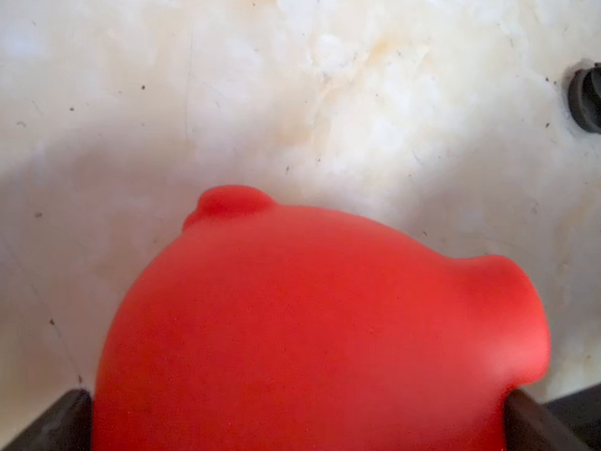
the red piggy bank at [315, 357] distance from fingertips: 3.0 centimeters
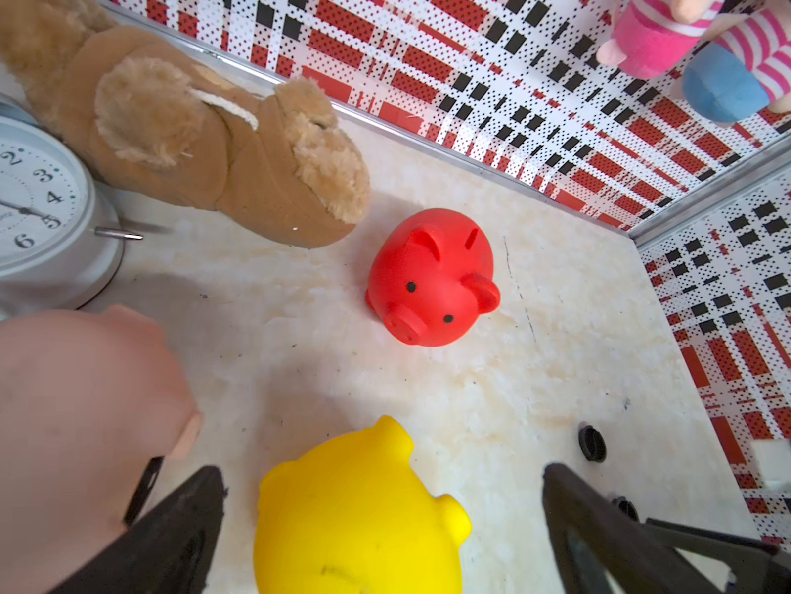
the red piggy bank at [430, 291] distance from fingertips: 16.7 centimeters
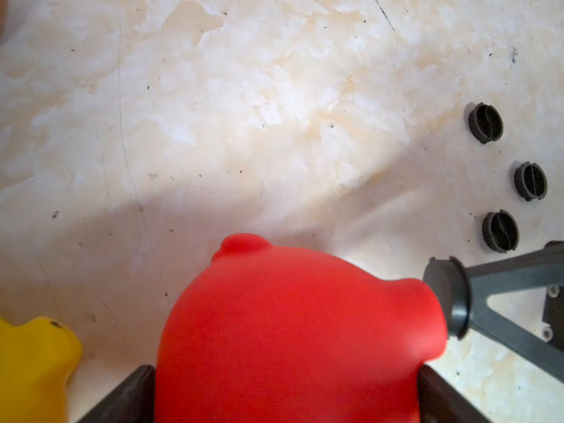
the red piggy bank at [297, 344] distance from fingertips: 3.0 centimeters
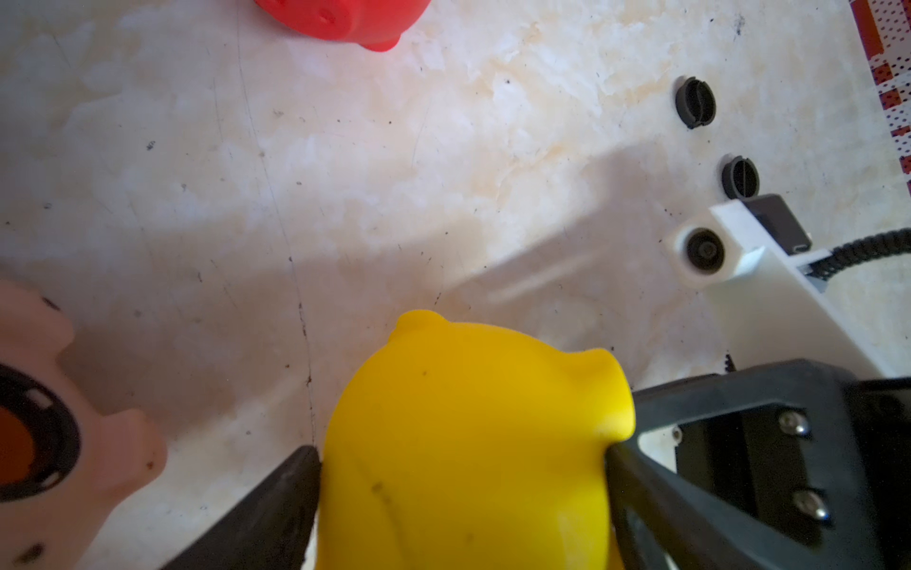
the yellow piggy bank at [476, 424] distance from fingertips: 2.7 centimeters
